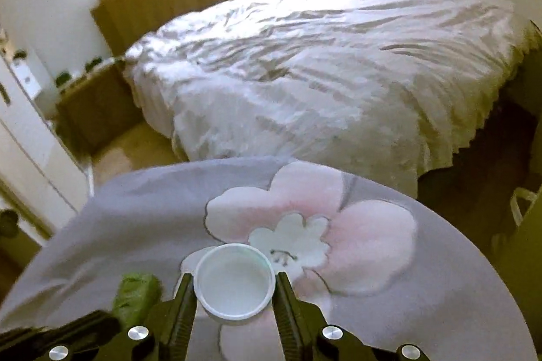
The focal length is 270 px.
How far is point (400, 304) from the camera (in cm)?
12.7
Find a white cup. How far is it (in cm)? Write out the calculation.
Position in the image: (234, 288)
Edge pixels: (213, 246), (254, 317)
Size in the image = √((254 − 213)² + (317 − 246)²) = 82 px
Actual size ≈ 3.8 cm
Depth = focal length × actual size ÷ size in the image = 270 × 3.8 ÷ 82 = 12.5 cm
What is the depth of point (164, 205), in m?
0.250
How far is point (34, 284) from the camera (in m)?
0.253
